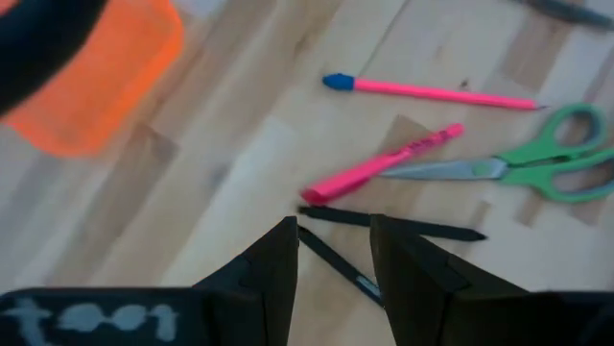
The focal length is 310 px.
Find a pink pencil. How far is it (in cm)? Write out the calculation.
Location: (342, 82)
Edge pixels: (322, 80), (537, 104)
Size in pixels = √((537 - 322)² + (104 - 80)²) = 216 px
True size ≈ 17.5 cm
Depth = focal length × true size / size in pixels = 310 × 17.5 / 216 = 25.1 cm
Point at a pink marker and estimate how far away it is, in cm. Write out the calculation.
Location: (329, 188)
Edge pixels: (305, 200), (463, 125)
Size in pixels = √((463 - 305)² + (200 - 125)²) = 175 px
True size ≈ 13.7 cm
Depth = focal length × true size / size in pixels = 310 × 13.7 / 175 = 24.3 cm
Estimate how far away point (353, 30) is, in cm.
25.4
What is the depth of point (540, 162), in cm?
24.1
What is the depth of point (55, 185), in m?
0.23
